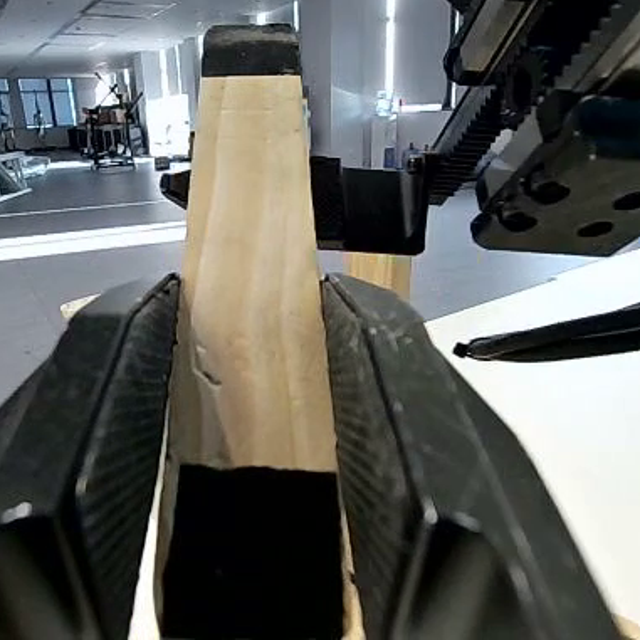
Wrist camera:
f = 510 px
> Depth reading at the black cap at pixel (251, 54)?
~0.126 m
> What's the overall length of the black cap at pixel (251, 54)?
~0.024 m
